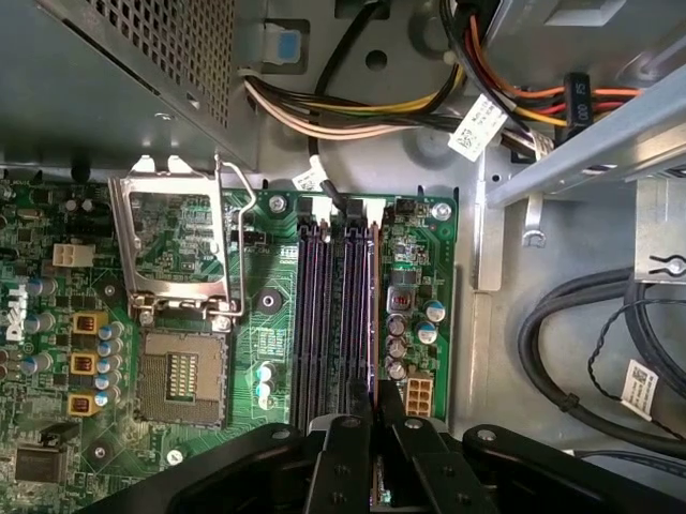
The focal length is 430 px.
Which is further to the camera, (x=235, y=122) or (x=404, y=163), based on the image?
(x=404, y=163)

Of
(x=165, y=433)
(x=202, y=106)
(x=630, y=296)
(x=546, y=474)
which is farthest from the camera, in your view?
(x=165, y=433)

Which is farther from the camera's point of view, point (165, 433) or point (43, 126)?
point (165, 433)

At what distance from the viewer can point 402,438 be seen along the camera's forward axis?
107 mm

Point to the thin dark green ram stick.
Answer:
(372, 320)

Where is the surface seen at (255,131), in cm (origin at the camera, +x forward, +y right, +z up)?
(19.3, -4.0, 6.0)

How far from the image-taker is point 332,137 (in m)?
0.19

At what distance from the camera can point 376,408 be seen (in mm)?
142

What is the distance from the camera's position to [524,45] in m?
0.14

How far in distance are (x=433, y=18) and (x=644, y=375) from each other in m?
0.19

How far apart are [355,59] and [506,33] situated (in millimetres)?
80

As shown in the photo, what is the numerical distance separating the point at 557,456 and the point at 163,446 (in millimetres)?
167

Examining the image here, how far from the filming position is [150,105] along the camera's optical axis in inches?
4.52

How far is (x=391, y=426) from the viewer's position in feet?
0.39

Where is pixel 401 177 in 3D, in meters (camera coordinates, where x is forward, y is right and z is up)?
(0.195, 0.026, 0.039)

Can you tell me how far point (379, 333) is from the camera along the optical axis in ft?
0.57

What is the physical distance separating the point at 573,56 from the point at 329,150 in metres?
0.10

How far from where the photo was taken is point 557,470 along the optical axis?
9.1 centimetres
